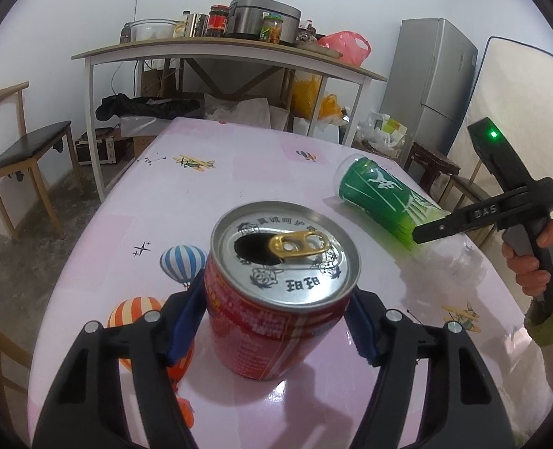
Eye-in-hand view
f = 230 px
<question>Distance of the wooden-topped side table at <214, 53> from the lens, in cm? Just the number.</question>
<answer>55.9</answer>
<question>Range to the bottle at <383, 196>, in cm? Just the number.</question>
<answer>24.5</answer>
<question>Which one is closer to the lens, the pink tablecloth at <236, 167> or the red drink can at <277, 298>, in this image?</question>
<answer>red drink can</answer>
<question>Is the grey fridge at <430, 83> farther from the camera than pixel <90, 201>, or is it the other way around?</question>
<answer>grey fridge at <430, 83></answer>
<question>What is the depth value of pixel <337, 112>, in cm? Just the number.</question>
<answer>161.7</answer>
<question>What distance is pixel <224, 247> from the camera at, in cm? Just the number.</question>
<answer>8.2</answer>
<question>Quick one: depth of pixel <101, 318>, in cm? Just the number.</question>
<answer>11.7</answer>
